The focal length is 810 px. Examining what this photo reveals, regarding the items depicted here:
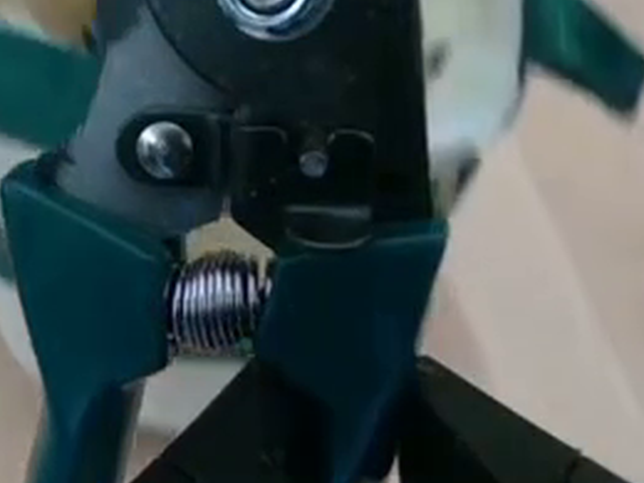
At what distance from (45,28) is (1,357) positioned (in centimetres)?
15.7

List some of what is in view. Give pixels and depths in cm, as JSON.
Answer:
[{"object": "pruning shears", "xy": [256, 125], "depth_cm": 8.8}]

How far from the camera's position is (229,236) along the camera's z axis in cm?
9.8

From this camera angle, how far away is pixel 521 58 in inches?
6.37

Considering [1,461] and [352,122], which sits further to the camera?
[1,461]

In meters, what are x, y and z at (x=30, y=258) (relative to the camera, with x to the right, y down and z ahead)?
(-0.035, 0.002, 0.095)

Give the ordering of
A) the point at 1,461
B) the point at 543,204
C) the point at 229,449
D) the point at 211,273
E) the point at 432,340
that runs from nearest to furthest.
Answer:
the point at 229,449, the point at 211,273, the point at 1,461, the point at 432,340, the point at 543,204

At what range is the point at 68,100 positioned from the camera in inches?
5.44

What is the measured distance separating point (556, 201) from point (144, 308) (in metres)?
0.243

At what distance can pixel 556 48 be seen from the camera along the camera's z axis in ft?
0.514

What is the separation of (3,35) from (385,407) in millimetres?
95

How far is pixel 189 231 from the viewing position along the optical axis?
0.312 feet

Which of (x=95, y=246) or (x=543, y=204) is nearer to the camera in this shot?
(x=95, y=246)

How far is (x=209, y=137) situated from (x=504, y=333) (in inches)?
8.24

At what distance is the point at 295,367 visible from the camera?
0.310 ft

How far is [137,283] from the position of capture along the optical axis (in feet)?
0.309

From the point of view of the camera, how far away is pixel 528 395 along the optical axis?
27.0cm

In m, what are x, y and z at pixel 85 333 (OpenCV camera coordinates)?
(-0.029, 0.011, 0.096)
